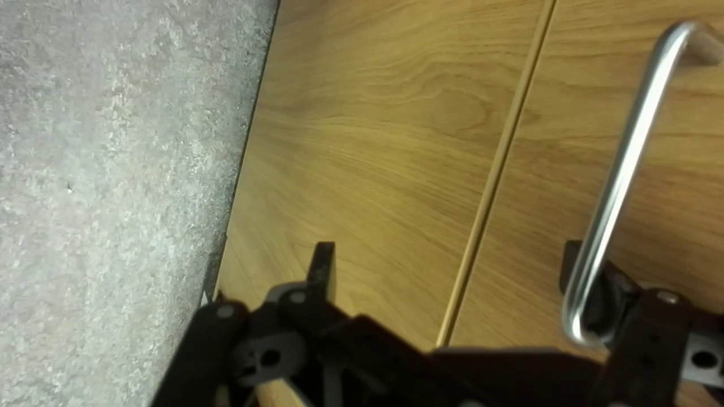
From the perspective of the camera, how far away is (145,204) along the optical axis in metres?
0.781

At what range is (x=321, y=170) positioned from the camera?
1.408ft

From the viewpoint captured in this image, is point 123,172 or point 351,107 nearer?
point 351,107

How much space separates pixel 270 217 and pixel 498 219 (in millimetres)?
379

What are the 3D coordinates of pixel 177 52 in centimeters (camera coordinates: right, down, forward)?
(-33.3, -27.2, 74.3)

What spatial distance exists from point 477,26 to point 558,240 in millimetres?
148

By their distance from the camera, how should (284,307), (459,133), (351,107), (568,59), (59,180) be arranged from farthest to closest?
(59,180) > (351,107) > (459,133) > (568,59) > (284,307)

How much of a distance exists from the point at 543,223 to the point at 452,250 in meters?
0.061

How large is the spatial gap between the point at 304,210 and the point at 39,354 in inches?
26.45

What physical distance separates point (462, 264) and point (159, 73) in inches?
27.97

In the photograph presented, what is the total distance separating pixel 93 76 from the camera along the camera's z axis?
0.695 metres

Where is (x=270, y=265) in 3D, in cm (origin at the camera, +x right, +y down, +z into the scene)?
(-11.4, 7.5, 51.0)

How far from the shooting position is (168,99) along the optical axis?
75.6 centimetres

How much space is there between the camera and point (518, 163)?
210 mm

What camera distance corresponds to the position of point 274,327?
11.2 centimetres

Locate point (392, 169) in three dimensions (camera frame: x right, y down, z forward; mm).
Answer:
(22, -26, 313)

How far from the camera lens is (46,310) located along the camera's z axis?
2.457ft

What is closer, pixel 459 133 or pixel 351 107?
pixel 459 133

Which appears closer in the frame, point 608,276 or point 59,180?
point 608,276

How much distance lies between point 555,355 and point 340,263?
26.7 centimetres

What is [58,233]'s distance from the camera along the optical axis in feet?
2.386

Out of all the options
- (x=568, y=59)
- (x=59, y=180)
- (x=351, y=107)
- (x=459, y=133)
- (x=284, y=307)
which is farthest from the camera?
(x=59, y=180)

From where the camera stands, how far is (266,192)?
579 millimetres
